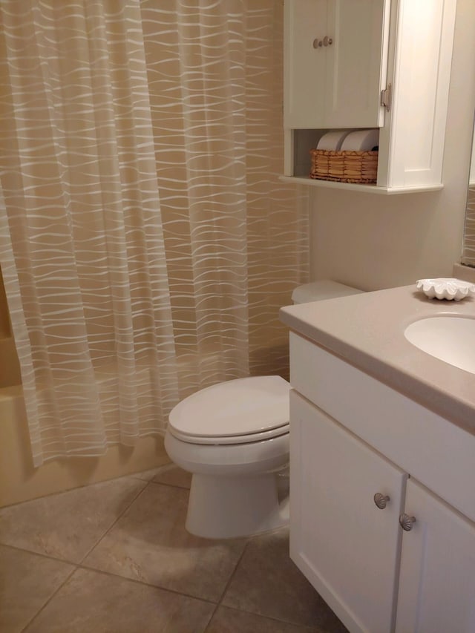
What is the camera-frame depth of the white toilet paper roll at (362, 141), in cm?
153.1
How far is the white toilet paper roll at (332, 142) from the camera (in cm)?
164.6
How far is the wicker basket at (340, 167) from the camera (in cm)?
157.8
